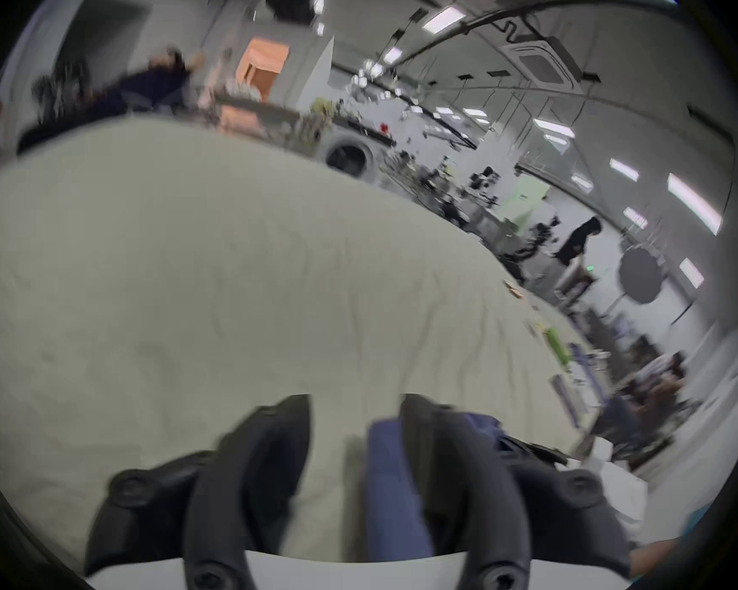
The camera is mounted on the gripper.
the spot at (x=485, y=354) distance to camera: 0.42m.
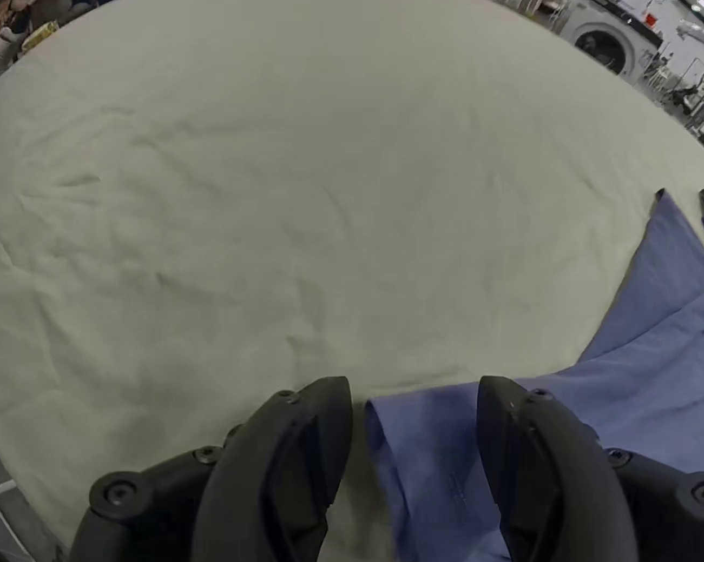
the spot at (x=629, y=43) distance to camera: 0.86m.
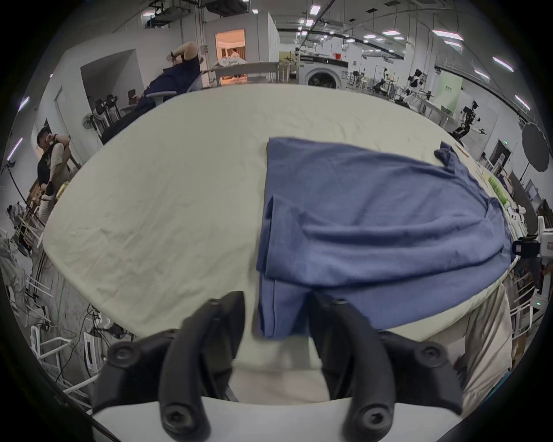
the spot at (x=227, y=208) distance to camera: 0.18m.
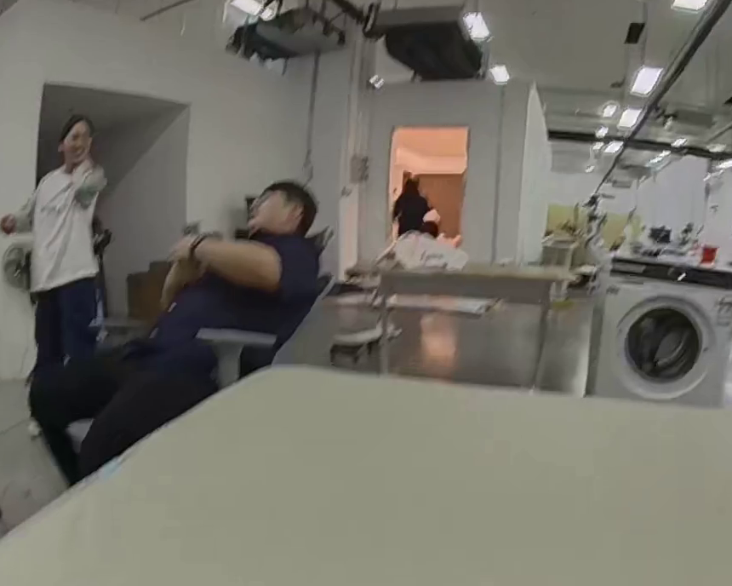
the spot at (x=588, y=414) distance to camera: 0.86m.
